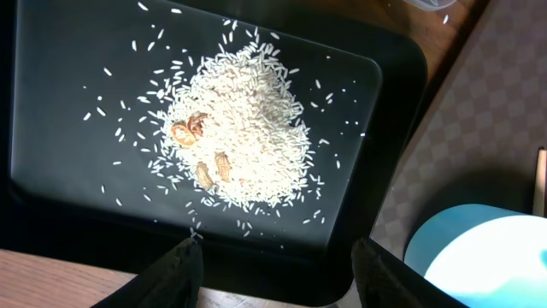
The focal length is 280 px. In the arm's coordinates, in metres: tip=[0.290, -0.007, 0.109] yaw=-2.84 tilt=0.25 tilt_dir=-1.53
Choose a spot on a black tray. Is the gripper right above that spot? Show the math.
Black tray: at (65, 222)
Spot straight below the gripper: (264, 169)
Gap right in the picture ~ -0.149 m
Gap up in the picture ~ -0.041 m
Picture right, in the arm's axes = (cos(yaw), sin(yaw)) = (cos(-2.84), sin(-2.84)) = (-0.955, -0.297)
Picture up, in the arm's axes = (-sin(yaw), cos(yaw)) = (0.297, -0.955)
Move = gap right * picture right + gap up * picture up = -0.149 * (-0.955, -0.297) + (-0.041) * (0.297, -0.955) = (0.130, 0.083) m
Goal = tip + move = (0.290, -0.007) + (0.130, 0.083) = (0.420, 0.076) m
Length of the move = sqrt(0.130**2 + 0.083**2) = 0.154 m
Lined up (within 0.02 m)? 0.154 >= 0.02, so no
